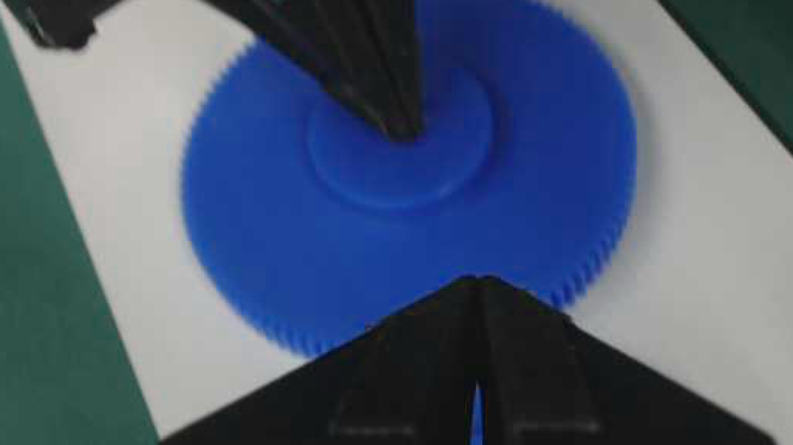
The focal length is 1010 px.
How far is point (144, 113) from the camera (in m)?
0.38
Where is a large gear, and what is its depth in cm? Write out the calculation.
Location: (325, 223)
Opposite edges: (183, 202), (632, 116)
Size in the image = √((632 − 183)² + (202 − 116)²) = 457 px
True size ≈ 15.4 cm
Distance from the camera = focal length × true size ÷ size in the image = 1010 × 15.4 ÷ 457 = 34.0 cm
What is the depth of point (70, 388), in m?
0.33
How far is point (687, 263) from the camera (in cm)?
32.7
